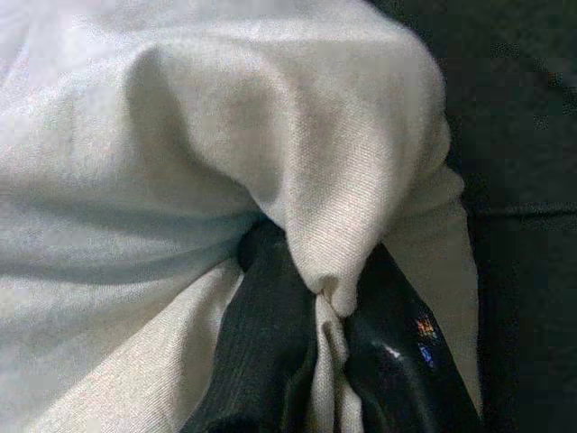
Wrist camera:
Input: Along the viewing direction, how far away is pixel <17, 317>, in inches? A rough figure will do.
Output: ~3 inches
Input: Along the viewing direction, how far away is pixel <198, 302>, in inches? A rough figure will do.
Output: ~3 inches
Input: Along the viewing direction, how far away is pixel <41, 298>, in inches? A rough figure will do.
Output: ~3 inches
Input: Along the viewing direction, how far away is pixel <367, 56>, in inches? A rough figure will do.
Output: ~3 inches
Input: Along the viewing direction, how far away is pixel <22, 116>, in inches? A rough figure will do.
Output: ~3 inches
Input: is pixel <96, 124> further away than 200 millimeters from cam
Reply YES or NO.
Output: NO
